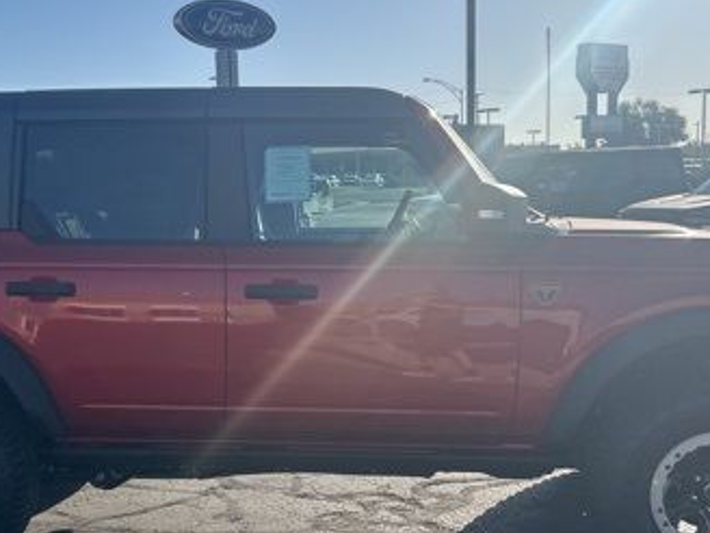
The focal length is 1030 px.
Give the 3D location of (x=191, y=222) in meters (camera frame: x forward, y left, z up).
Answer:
(4.22, 0.67, 0.18)

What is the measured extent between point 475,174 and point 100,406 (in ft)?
5.91

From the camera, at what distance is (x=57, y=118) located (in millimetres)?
4289

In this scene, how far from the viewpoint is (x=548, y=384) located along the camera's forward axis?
4106mm

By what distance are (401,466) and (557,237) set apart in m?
1.12

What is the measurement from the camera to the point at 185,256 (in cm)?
414

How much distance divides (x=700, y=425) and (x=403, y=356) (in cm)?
118

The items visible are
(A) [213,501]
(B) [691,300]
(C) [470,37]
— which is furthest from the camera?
(C) [470,37]

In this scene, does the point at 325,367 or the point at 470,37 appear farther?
the point at 470,37

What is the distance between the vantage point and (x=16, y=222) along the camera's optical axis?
4228mm

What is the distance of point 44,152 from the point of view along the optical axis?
4.30 m

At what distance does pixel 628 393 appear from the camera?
4.22 m

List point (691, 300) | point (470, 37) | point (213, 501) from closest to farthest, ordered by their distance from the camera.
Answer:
point (691, 300) < point (213, 501) < point (470, 37)

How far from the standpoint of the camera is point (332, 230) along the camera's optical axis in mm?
4247

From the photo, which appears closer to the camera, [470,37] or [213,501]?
[213,501]

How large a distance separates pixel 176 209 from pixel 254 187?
334 mm

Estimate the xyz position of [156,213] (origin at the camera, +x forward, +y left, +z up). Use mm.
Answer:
(4250, 820, 219)

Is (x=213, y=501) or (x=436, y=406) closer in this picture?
(x=436, y=406)

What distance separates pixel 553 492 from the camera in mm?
5526

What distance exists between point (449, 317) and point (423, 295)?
133mm

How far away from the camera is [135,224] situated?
425 cm

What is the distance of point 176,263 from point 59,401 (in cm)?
77

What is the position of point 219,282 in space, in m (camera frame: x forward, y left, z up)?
(4.09, 0.54, -0.06)
